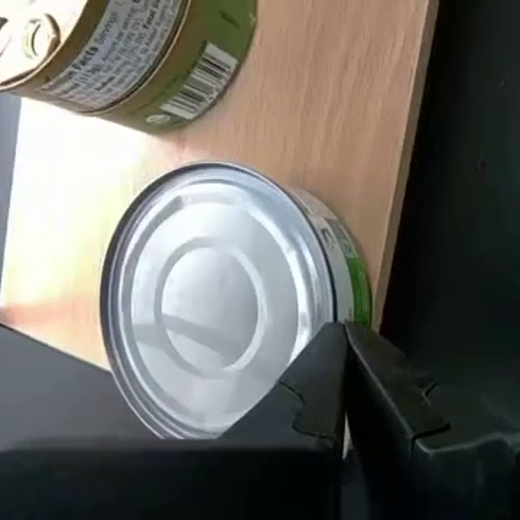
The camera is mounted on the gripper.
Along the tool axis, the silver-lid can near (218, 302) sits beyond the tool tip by 3.0 cm.
